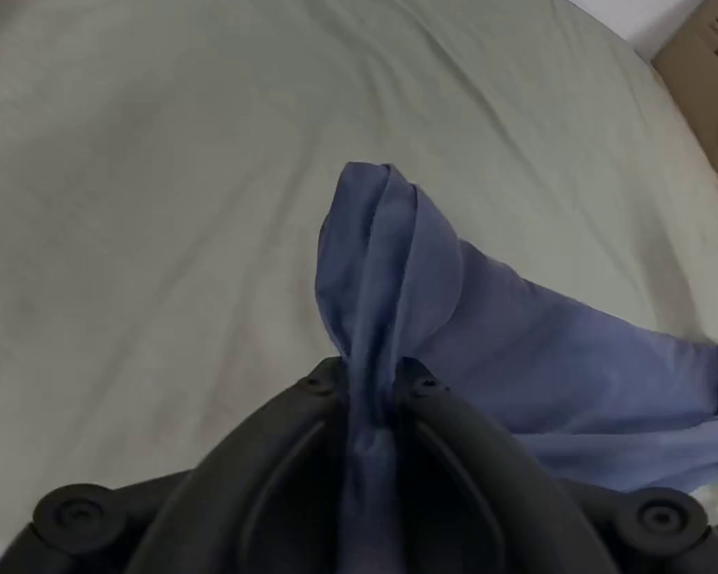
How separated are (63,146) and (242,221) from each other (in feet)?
0.443

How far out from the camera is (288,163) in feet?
0.837

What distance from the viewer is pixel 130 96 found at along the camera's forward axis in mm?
227

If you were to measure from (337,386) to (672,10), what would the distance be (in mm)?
1414

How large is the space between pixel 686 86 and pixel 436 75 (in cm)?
101.9

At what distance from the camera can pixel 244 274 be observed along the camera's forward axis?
0.219 m

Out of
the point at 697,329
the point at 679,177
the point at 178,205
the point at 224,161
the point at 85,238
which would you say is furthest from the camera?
the point at 679,177

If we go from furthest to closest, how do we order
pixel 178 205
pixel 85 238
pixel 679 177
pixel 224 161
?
pixel 679 177, pixel 224 161, pixel 178 205, pixel 85 238

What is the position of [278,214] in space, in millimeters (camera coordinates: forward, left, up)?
(240, 51, 44)

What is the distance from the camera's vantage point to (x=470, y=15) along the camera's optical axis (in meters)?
0.454

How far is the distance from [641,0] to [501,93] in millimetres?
958

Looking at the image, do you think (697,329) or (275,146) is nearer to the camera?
(275,146)

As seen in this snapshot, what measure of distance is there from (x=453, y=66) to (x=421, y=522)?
16.69 inches

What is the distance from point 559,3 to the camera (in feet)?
2.319

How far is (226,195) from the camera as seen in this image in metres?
0.231

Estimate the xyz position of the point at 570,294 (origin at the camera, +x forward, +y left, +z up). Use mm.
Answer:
(303, -177, -14)

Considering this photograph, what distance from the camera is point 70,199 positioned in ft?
0.630

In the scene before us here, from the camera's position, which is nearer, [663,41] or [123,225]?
[123,225]

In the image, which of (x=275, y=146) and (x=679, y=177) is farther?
(x=679, y=177)

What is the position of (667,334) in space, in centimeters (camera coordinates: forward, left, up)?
(32.9, -31.5, -7.0)

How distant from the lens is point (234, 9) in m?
0.293

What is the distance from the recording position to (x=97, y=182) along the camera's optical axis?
0.202 meters

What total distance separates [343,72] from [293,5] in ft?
0.363
